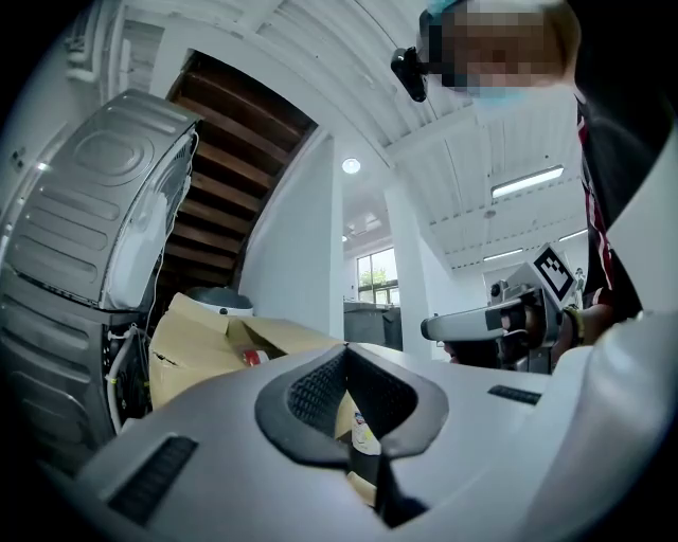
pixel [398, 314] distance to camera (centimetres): 145
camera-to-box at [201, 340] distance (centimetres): 37
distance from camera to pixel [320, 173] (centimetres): 112
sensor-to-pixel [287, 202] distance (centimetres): 141
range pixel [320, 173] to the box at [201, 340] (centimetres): 125
